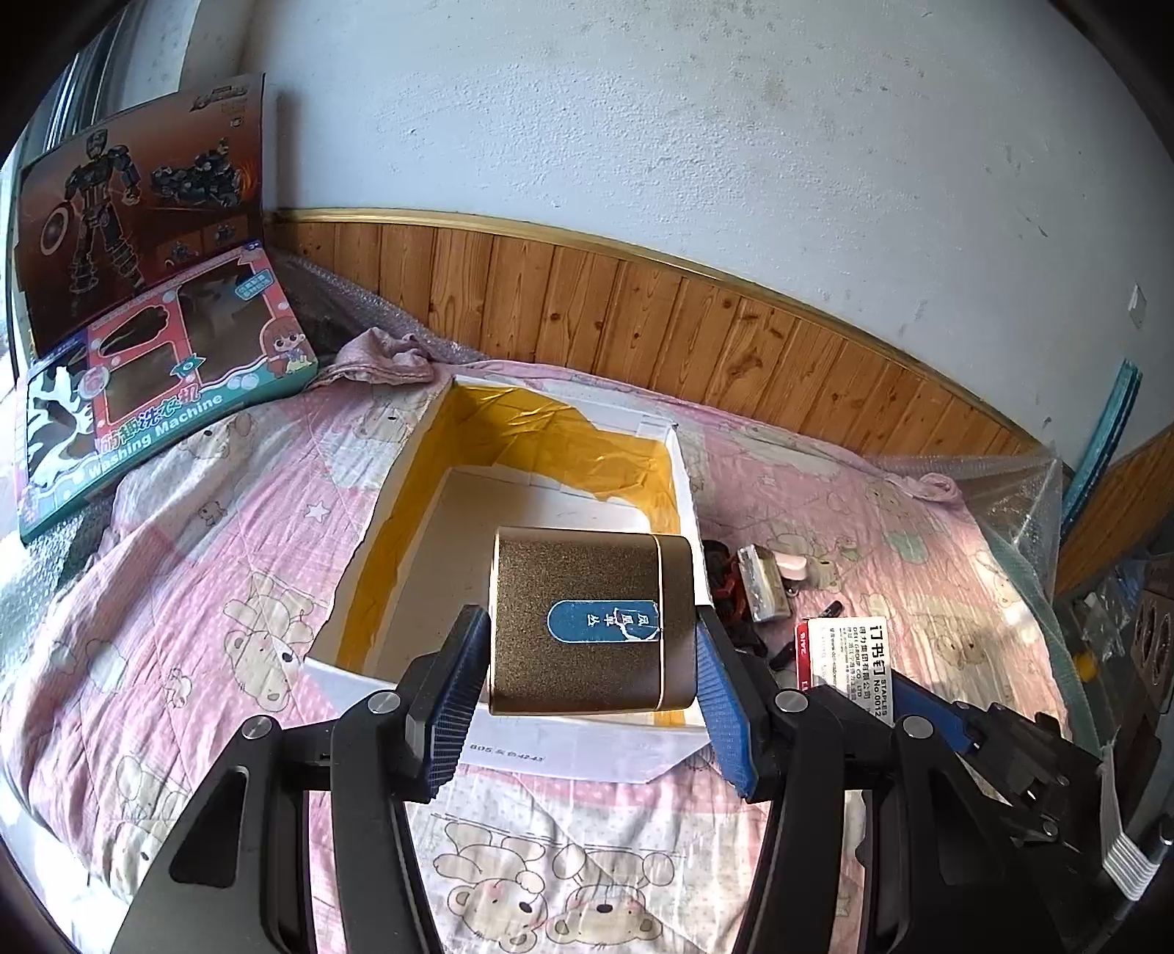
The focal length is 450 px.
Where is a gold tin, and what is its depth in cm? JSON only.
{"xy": [591, 624], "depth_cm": 10.2}
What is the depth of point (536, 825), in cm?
24.8
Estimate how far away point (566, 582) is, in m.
0.104
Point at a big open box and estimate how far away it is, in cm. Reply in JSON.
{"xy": [412, 500], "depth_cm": 36.8}
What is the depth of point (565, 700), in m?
0.096
